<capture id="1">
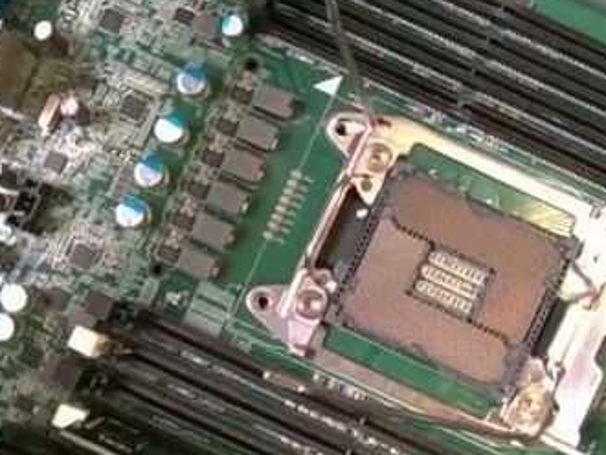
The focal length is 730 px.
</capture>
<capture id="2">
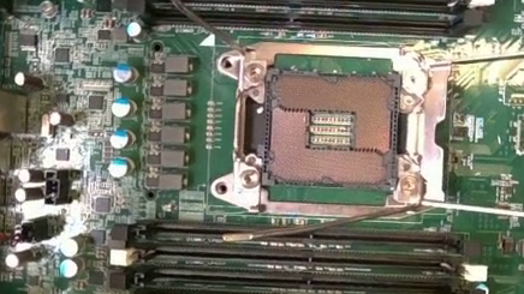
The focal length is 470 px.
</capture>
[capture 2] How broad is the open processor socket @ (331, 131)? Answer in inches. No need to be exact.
3 inches wide.
